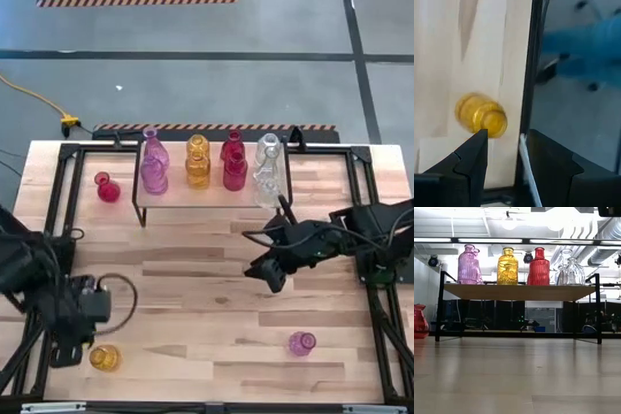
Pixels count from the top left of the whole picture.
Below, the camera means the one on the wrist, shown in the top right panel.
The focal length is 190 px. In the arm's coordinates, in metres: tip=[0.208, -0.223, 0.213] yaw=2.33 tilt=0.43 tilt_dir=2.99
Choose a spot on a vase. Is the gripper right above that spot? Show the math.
Vase: at (480, 115)
Spot straight below the gripper: (455, 105)
Error right in the picture ≈ 0.020 m
Error up in the picture ≈ -0.007 m
Picture right, in the arm's axes = (cos(yaw), sin(yaw)) = (cos(2.33), sin(2.33)) = (-0.688, 0.725)
Picture up, in the arm's axes = (-sin(yaw), cos(yaw)) = (-0.725, -0.688)
Move = error right * picture right + error up * picture up = 0.020 * (-0.688, 0.725) + (-0.007) * (-0.725, -0.688) = (-0.009, 0.019) m
New position = tip + move = (0.208, -0.223) + (-0.009, 0.019) = (0.199, -0.204) m
Distance to move = sqrt((-0.009)^2 + 0.019^2) = 0.021 m
Lined up (within 0.02 m)? 0.021 >= 0.02, so no
